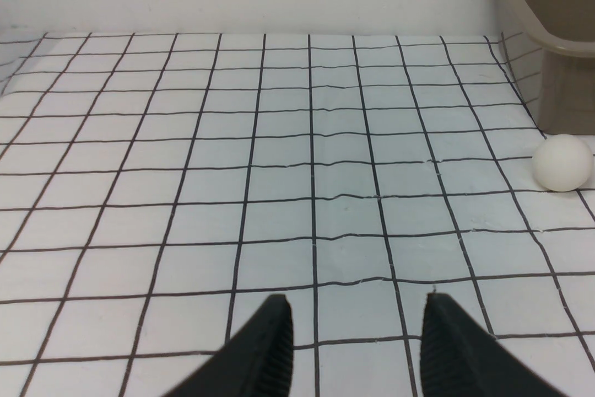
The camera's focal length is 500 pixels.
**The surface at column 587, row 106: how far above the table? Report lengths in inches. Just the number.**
1.3

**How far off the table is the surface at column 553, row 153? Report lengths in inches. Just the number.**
1.2

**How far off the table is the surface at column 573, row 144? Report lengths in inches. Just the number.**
1.4

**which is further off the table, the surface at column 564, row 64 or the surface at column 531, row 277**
surface at column 564, row 64

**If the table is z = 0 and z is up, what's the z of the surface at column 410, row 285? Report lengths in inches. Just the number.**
0.0

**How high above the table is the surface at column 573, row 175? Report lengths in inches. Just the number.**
0.8

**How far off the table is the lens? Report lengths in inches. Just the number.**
9.3

